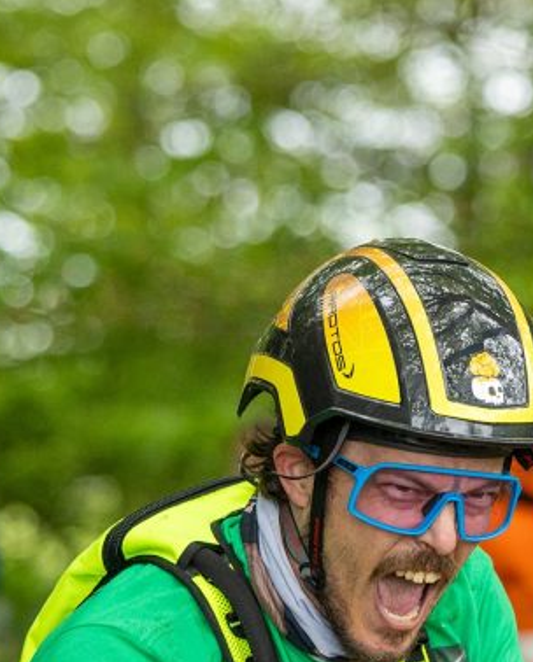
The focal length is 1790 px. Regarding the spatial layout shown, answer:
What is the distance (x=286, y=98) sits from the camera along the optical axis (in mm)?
9923

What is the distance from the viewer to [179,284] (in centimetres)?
838

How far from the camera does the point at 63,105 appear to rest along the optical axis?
1055cm

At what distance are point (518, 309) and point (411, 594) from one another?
0.49 m

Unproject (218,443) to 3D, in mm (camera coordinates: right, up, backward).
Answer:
(-225, -527, -8345)

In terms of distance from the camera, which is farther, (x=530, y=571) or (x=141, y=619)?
(x=530, y=571)

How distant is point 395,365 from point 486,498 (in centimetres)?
26

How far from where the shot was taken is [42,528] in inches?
370

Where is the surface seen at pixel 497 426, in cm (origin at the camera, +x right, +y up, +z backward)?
(35, -15, -271)

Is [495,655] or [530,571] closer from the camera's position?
[495,655]

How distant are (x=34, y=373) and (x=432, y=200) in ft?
7.14

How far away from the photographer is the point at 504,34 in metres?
8.01

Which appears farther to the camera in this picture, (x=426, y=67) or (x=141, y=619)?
(x=426, y=67)

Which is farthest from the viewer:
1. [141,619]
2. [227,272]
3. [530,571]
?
[227,272]

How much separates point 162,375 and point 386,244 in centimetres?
555

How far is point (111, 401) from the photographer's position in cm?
859

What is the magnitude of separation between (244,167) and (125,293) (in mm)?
1167

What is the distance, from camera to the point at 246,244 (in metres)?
8.56

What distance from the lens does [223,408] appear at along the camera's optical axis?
8.27 meters

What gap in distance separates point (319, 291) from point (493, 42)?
5.26 meters

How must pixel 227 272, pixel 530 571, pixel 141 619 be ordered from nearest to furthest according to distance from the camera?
1. pixel 141 619
2. pixel 530 571
3. pixel 227 272

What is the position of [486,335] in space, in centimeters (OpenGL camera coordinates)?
(34, -1, -280)

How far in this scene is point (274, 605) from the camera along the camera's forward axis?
2854 millimetres
